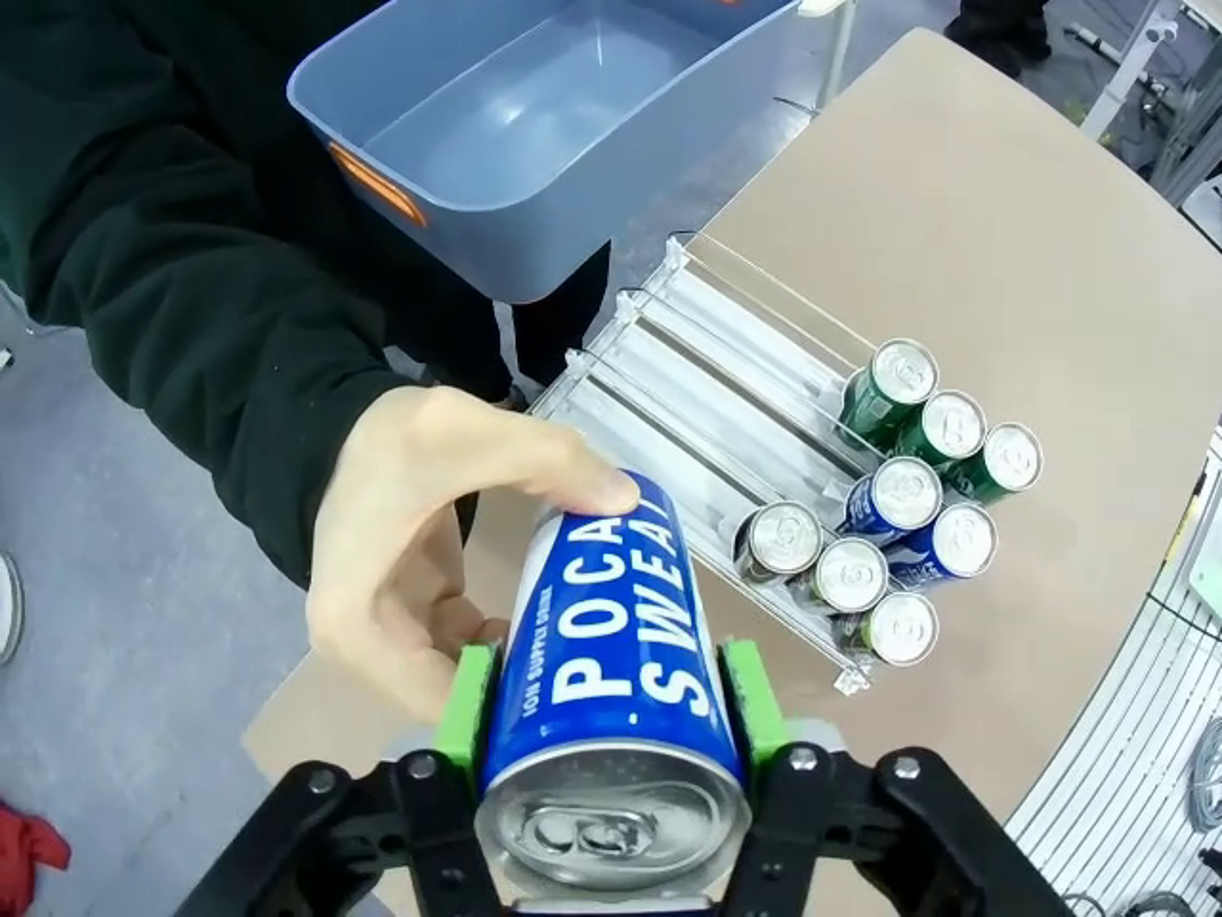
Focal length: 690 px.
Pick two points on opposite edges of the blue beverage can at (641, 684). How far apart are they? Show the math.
Real size ≈ 4.2 cm
Edges: (499, 688), (721, 682)
Apparent size = √((721 - 499)² + (688 - 682)²) = 222 px
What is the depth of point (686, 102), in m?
0.33
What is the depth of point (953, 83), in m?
0.71
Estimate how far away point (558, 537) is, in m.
0.18
